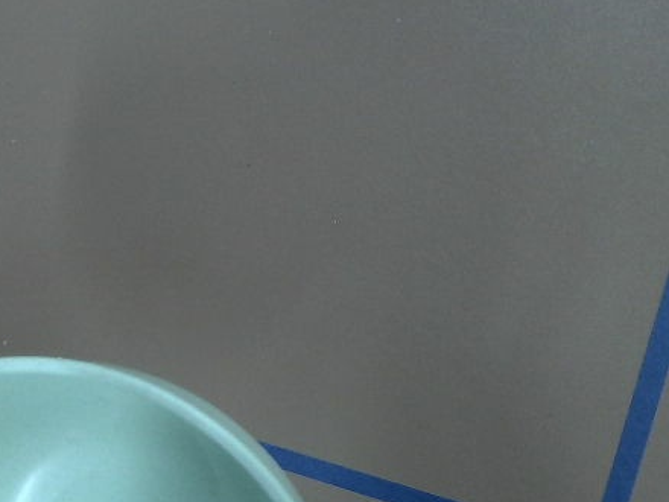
**Question:** Does the gap between the lens and the spot at (649, 315) exceed 200 mm?
a. Yes
b. No
**Answer:** a.

**Question:** When you look at this photo, can you tell me which of the two, the spot at (102, 95) or the spot at (19, 440), is positioned farther away from the camera that took it?
a. the spot at (102, 95)
b. the spot at (19, 440)
**Answer:** a.

**Question:** Measure how far the spot at (259, 435) and the spot at (19, 440) are from each other.
a. 638 mm
b. 159 mm
c. 318 mm
d. 79 mm
**Answer:** b.

**Question:** How far into the scene is the spot at (259, 435), counting from the camera?
a. 324 mm
b. 149 mm
**Answer:** a.

**Question:** How much larger is the depth of the spot at (248, 215) than that of the spot at (105, 431)?
a. 140 mm
b. 1062 mm
c. 541 mm
d. 275 mm
**Answer:** a.

